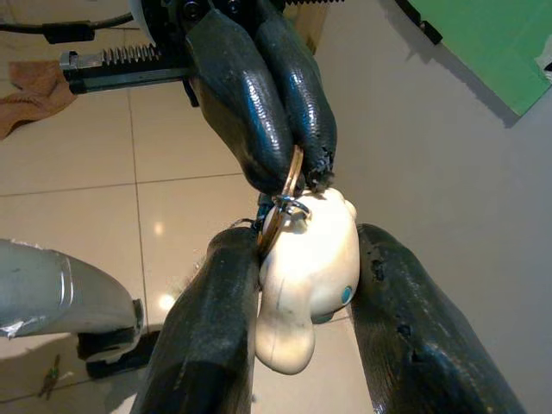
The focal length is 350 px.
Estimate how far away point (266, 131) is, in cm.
8.1
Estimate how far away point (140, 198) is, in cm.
104.6
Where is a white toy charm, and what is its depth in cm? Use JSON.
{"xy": [310, 276], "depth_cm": 7.4}
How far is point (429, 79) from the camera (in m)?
0.615
